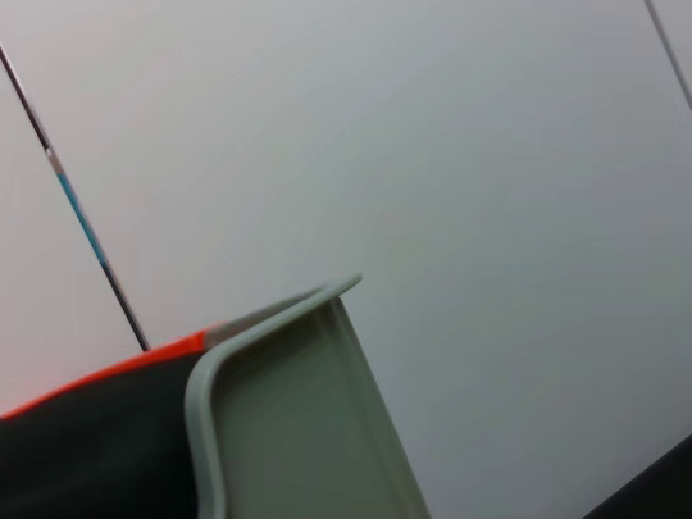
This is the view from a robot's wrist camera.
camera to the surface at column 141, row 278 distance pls approximately 15.7 inches
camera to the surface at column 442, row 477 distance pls approximately 17.1 inches
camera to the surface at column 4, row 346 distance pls approximately 14.5 inches
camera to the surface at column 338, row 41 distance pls approximately 17.3 inches
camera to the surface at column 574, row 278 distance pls approximately 18.6 inches
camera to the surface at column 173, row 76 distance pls approximately 16.2 inches
